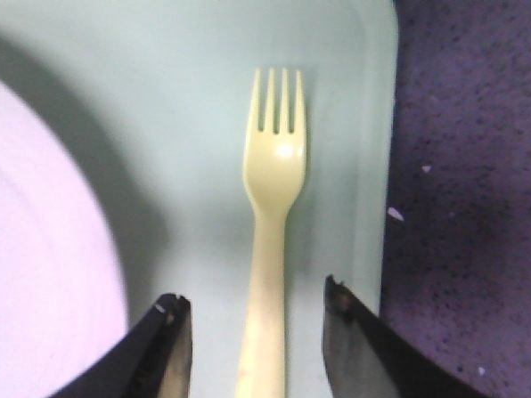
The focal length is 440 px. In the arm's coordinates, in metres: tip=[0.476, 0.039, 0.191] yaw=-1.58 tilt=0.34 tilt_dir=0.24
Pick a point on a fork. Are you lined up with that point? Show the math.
Fork: pixel (275, 149)
Where the gripper would land: (270, 273)
Gap right in the image ≈ 0.004 m
Gap up in the image ≈ 0.053 m
Image right, in the arm's axes = (cos(yaw), sin(yaw)) = (cos(-1.58), sin(-1.58)) = (-0.009, -1.000)
Image up, in the arm's axes = (-sin(yaw), cos(yaw)) = (1.000, -0.009)
Move = gap right × image right + gap up × image up = 0.004 × (-0.009, -1.000) + 0.053 × (1.000, -0.009) = (0.053, -0.004) m
New position = tip + move = (0.476, 0.039) + (0.053, -0.004) = (0.529, 0.035) m
Distance to move = √(0.053² + (-0.004)²) = 0.053 m
Lined up (within 0.02 m)? 0.053 ≥ 0.02, so no
